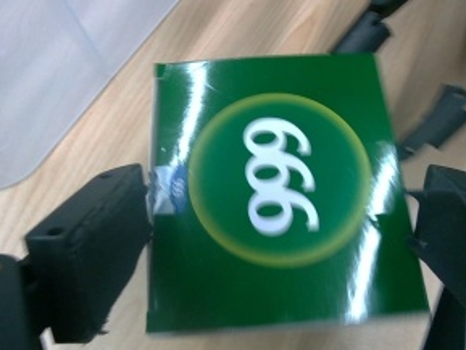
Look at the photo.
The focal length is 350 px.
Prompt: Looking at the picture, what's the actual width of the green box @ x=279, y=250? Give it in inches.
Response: 3 in

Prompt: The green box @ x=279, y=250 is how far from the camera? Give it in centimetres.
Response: 10 cm

